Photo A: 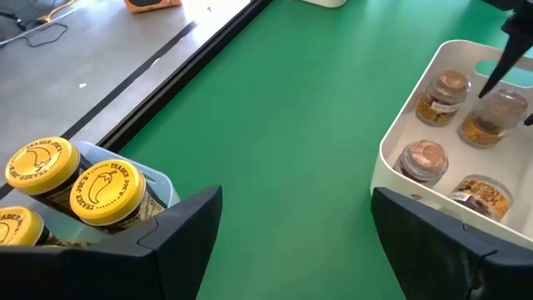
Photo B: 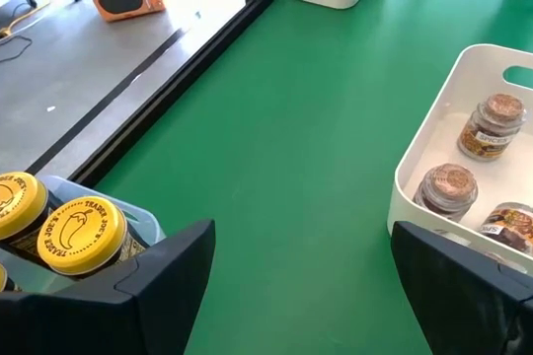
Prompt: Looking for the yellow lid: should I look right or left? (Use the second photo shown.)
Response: left

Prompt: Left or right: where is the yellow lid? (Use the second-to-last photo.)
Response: left

